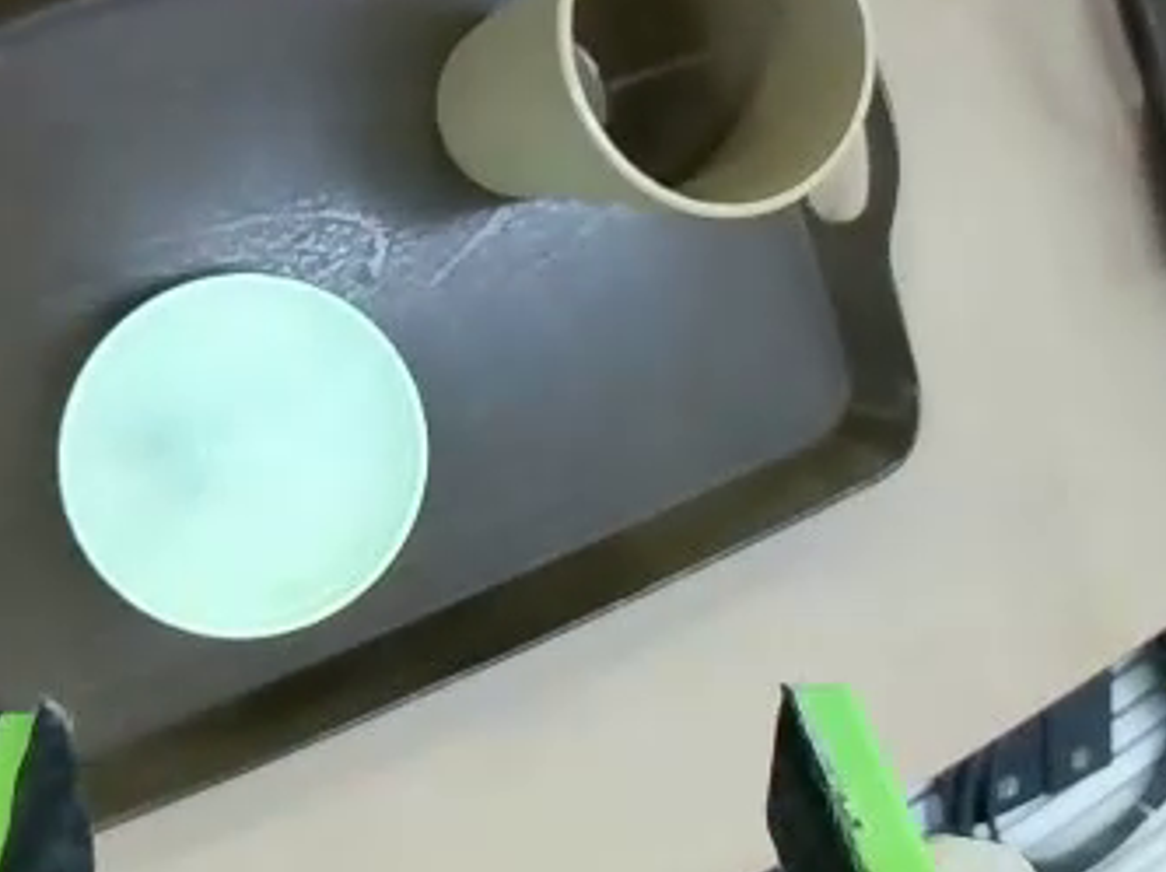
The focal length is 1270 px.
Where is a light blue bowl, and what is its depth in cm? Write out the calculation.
Position in the image: (243, 425)
Edge pixels: (243, 274), (243, 639)
Apparent size = 639 - 274 = 365 px
Real size: about 11.6 cm
Distance from the camera = focal length * real size / apparent size = 1270 * 11.6 / 365 = 40.4 cm
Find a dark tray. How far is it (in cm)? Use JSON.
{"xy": [166, 92], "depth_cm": 42.2}
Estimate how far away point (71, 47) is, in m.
0.411
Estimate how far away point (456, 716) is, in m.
0.481
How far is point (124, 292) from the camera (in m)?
0.425
